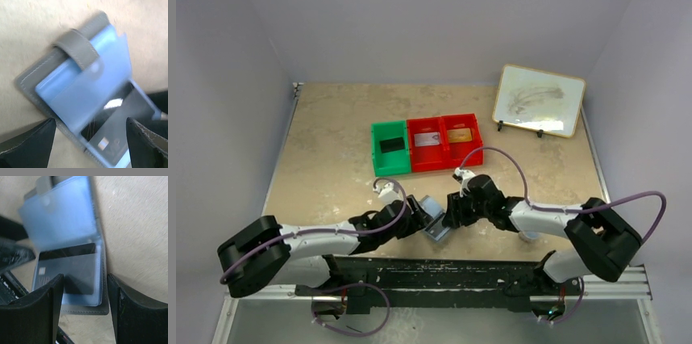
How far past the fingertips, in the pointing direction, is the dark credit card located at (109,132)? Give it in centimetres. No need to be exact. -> 1 centimetre
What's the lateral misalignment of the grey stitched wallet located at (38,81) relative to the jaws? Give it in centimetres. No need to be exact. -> Left 4 centimetres
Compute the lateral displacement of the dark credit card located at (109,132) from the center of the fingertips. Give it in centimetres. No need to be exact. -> Right 2 centimetres
